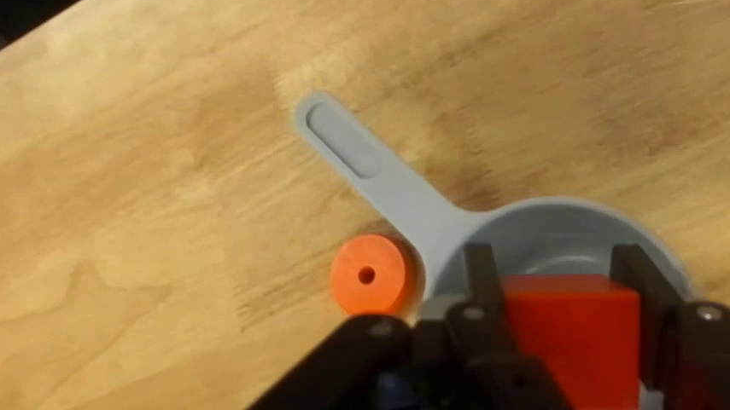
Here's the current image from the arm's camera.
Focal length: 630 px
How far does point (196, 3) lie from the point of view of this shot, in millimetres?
353 mm, roughly.

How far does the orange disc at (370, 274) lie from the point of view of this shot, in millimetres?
271 mm, roughly.

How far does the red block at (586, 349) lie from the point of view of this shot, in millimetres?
142 mm, roughly.

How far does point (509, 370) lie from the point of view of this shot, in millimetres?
98 mm, roughly.

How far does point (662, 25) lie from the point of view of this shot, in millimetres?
243 mm, roughly.

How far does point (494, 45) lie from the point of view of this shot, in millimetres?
273 mm, roughly.

